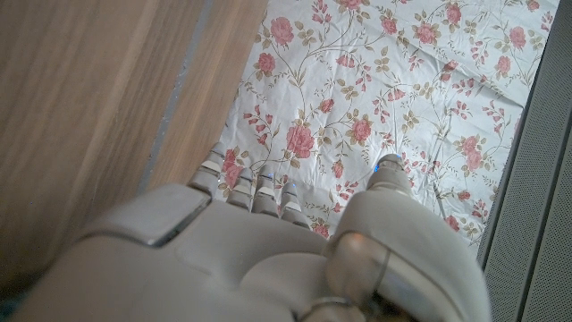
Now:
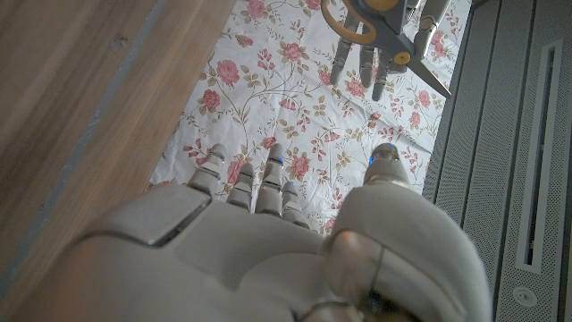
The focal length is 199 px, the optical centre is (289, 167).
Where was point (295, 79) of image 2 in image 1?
[354, 30]
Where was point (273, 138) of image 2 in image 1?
[331, 100]
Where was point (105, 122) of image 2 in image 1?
[190, 76]
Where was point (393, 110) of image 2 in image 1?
[474, 56]
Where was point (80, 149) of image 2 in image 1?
[174, 103]
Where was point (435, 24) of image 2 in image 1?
out of view
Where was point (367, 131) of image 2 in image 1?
[439, 86]
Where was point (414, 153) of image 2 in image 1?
[499, 108]
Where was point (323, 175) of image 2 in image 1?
[388, 139]
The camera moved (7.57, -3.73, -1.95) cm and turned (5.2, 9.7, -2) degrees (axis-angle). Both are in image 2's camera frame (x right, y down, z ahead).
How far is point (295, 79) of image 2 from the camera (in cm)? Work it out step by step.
Same point in image 1: (354, 30)
Lens distortion: small, but non-square pixels can throw off triangulation
Depth by eye ≈ 62.9 cm
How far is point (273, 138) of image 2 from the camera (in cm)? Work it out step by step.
Same point in image 1: (331, 100)
Lens distortion: small
Without the rotation = (331, 100) rotated by (-5.2, -9.7, 2) degrees = (298, 122)
Parallax in x = 298 − 273 = 25 px
Pixels from centre = 298 − 289 = 9 px
Depth = (focal length × move right − pixels from centre × move ahead) / parallax = (199 × 7.57 − 9 × (-1.95)) / 25 = (1506.43 − (-17.55)) / 25 = 1523.98 / 25 = 61.0 cm
